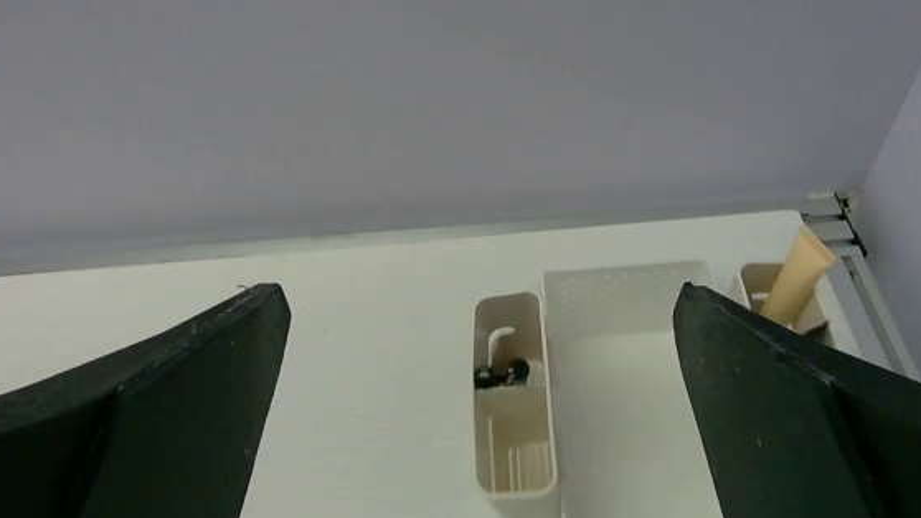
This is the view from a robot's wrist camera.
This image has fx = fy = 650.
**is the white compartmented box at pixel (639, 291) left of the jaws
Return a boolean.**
false

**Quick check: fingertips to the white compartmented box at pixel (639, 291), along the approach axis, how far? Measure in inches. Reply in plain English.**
Depth-wise, along the approach, the white compartmented box at pixel (639, 291) lies in front of the fingers by 7.5 in.

